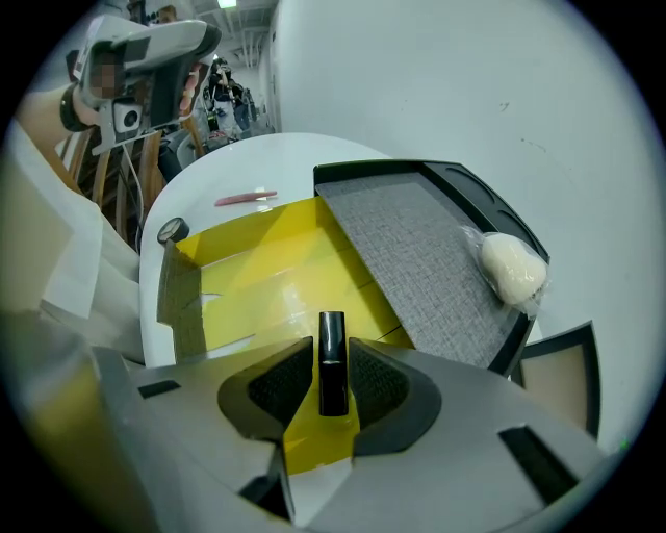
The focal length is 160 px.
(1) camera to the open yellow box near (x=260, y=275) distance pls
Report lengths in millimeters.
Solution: Approximately 153 millimeters.
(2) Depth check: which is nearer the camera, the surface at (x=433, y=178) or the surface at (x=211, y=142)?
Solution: The surface at (x=433, y=178).
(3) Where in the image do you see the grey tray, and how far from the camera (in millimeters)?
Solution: (x=416, y=250), 108 millimeters
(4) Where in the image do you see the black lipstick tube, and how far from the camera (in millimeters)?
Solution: (x=332, y=343), 111 millimeters
